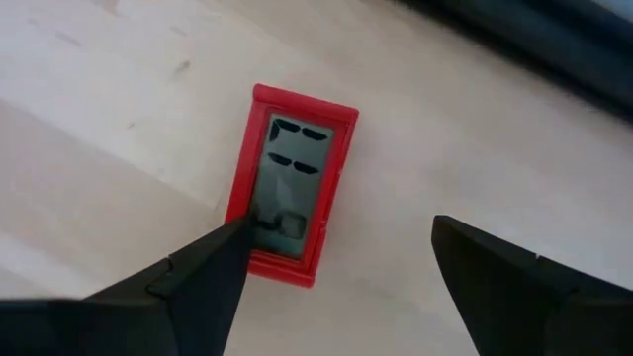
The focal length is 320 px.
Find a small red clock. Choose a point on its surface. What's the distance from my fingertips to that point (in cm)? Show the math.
Where the fingertips would meet: pixel (346, 231), depth ≈ 10.9 cm
Small red clock: pixel (300, 127), depth ≈ 10.3 cm
Ahead = object depth - fingertip depth = 10.3 - 10.9 = -0.6 cm
Right of the fingertips ≈ -1.5 cm
Down from the fingertips ≈ -3.4 cm
Straight-line distance = √(ahead² + right² + down²) = √((-0.6)² + (-1.5)² + (-3.4)²) = 3.8 cm
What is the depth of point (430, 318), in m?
0.122
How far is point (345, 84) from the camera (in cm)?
11.5
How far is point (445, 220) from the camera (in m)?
0.101
